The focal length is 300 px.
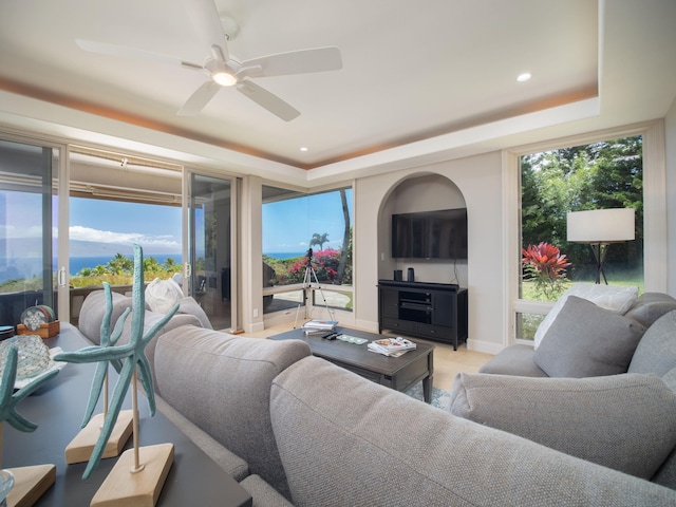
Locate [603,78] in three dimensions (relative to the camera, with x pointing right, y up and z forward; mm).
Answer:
(1929, 1270, 2154)

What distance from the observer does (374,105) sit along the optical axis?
3.13 m

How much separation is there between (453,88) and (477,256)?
2089 millimetres

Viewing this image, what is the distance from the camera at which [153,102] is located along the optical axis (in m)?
3.04

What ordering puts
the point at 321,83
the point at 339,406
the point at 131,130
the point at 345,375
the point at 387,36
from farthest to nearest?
the point at 131,130 → the point at 321,83 → the point at 387,36 → the point at 345,375 → the point at 339,406

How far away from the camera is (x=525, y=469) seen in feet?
1.40

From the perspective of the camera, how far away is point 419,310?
430cm

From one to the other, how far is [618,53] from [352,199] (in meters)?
3.76

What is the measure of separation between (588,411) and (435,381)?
8.13 feet

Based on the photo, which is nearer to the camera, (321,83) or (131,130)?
(321,83)

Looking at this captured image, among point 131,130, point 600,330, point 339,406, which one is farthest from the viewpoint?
point 131,130

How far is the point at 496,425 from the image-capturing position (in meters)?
0.66

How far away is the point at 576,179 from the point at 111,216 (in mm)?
7089

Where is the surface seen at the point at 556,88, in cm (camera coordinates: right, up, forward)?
(207, 157, 281)

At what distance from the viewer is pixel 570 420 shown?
0.65 meters

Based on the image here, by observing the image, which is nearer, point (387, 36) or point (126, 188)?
point (387, 36)

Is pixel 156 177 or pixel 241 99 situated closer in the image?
pixel 241 99

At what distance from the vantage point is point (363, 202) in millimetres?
5027

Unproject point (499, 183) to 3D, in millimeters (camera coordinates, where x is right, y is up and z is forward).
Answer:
(2017, 880, 3715)

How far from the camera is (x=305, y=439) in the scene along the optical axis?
0.60 metres

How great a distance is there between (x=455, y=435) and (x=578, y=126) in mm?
3663

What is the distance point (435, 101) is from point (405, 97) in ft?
1.12

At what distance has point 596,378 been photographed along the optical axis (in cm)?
75
